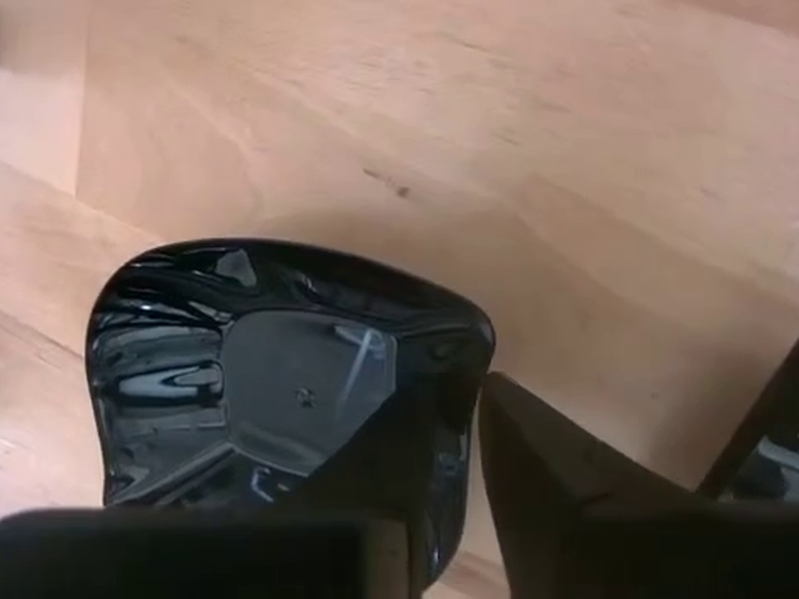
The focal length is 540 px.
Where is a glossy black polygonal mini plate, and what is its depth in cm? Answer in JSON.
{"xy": [262, 338], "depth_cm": 9.8}
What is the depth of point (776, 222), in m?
0.089
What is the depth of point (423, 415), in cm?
8.3
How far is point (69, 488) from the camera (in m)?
0.170
